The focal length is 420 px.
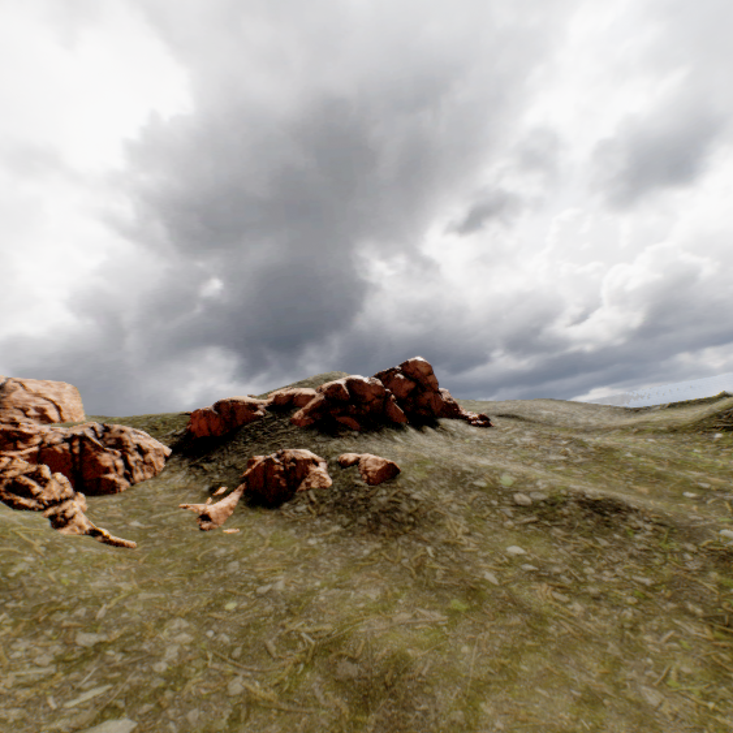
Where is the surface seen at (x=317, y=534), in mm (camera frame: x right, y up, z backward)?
(-3161, -11078, -26945)

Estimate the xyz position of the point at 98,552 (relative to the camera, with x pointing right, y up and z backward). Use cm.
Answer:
(-1489, -1050, -2346)

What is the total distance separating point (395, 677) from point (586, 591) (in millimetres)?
12012

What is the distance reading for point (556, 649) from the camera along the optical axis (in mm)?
17480

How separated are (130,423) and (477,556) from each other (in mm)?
46178

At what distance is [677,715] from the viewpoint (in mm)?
14398

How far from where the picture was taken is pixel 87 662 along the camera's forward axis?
54.8ft

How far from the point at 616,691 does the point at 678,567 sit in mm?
11670

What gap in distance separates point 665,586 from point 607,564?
113 inches

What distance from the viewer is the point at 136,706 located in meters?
15.0

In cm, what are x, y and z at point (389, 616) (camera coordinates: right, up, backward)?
(115, -1197, -1942)

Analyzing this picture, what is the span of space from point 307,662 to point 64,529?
1754 cm

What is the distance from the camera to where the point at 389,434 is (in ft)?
131

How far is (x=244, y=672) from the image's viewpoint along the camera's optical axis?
1667cm

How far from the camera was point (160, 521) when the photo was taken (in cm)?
2915

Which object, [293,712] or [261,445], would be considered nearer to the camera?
[293,712]

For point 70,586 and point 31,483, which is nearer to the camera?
point 70,586

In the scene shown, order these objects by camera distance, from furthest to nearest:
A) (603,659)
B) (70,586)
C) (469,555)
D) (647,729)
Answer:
1. (469,555)
2. (70,586)
3. (603,659)
4. (647,729)

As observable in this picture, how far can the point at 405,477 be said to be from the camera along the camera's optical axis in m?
31.3

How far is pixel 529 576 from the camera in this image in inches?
884

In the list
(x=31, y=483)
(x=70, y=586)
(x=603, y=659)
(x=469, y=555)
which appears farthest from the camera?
(x=31, y=483)

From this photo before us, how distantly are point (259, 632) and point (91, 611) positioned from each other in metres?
7.78

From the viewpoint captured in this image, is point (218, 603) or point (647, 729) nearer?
point (647, 729)
